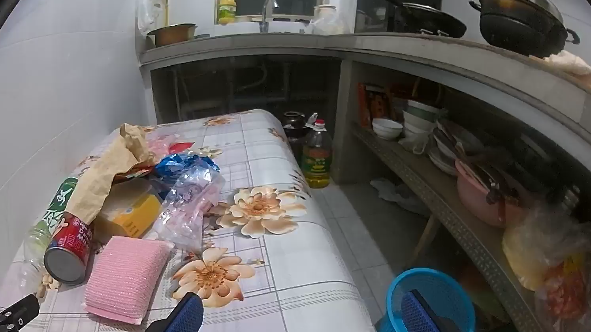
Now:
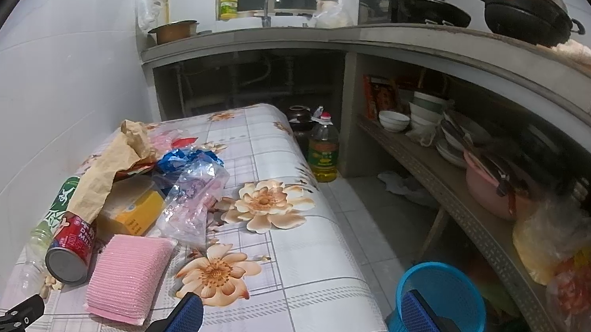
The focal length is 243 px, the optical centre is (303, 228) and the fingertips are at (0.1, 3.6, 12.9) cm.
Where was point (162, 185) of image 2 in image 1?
[160, 189]
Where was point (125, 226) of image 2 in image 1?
[123, 228]
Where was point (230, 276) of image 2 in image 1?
[225, 278]
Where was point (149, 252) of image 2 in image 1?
[147, 254]
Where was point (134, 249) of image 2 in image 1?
[133, 250]
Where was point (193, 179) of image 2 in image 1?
[190, 184]
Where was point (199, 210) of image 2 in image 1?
[195, 214]
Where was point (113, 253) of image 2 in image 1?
[112, 254]
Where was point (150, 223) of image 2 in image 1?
[147, 226]
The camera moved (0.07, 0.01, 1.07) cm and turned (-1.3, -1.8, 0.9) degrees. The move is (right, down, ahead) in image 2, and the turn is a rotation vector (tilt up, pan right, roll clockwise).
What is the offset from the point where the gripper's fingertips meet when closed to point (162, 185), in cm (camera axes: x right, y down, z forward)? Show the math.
Same point in image 1: (160, 189)
Lens distortion: too large to triangulate
Depth by eye ≈ 28.7 cm
Right of the camera ≈ -19.2 cm
Down from the camera ≈ -5.8 cm
From the fingertips = (right, down, depth) - fingertips = (-19.2, -5.8, 28.7) - (0.1, 3.6, 12.9) = (-19.3, -9.4, 15.8) cm
Between the fingers? no
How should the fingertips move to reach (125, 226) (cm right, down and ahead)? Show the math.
Same point in image 1: (123, 228)
Lens distortion: too large to triangulate
Depth by eye ≈ 24.0 cm
Right of the camera ≈ -22.0 cm
Down from the camera ≈ -0.2 cm
From the fingertips = (right, down, depth) - fingertips = (-22.0, -0.2, 24.0) - (0.1, 3.6, 12.9) = (-22.1, -3.8, 11.1) cm
Between the fingers? no
